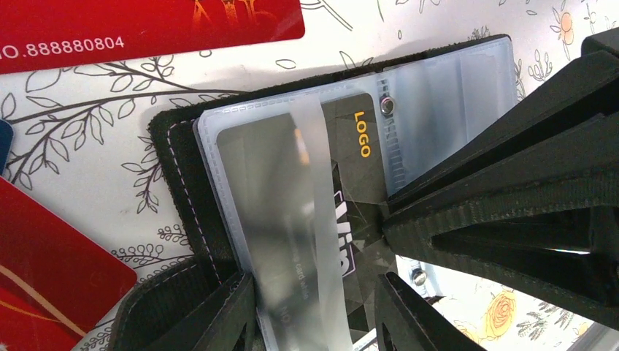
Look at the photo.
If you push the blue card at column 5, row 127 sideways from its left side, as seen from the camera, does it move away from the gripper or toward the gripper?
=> Toward the gripper
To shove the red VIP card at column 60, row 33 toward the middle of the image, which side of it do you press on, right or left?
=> Left
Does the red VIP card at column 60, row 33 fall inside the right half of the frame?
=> No
